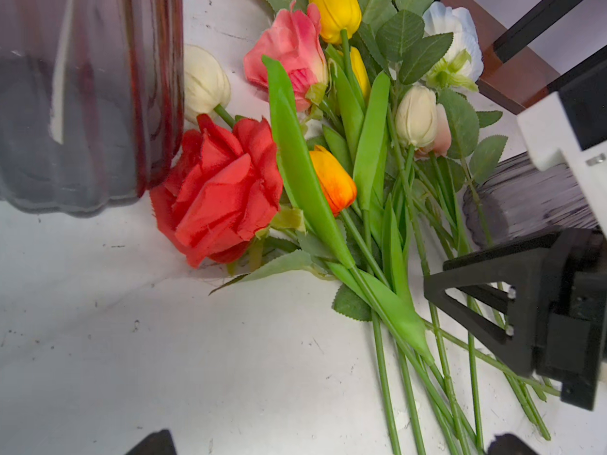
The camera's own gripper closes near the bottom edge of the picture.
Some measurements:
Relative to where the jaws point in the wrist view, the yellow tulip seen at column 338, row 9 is 138 mm up.
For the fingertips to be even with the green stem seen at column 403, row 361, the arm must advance 127 mm.
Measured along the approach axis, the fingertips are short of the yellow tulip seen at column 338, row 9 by 232 mm.
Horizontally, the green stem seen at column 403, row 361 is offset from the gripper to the right.
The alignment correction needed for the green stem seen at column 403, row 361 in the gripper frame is 51 mm right and 82 mm down.
